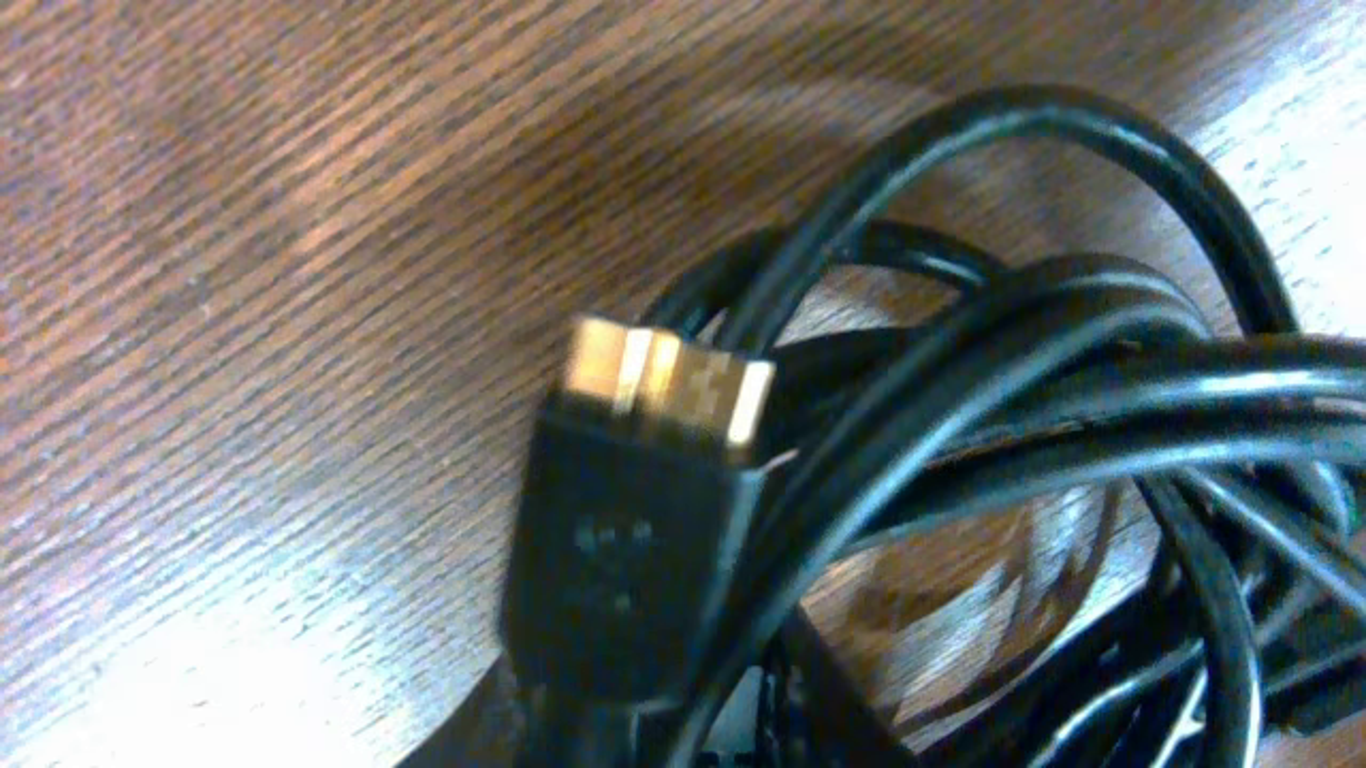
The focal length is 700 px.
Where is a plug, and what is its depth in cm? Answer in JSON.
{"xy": [643, 483], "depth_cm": 6.1}
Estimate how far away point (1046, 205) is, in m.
0.099
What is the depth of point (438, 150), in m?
0.081
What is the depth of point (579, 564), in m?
0.062
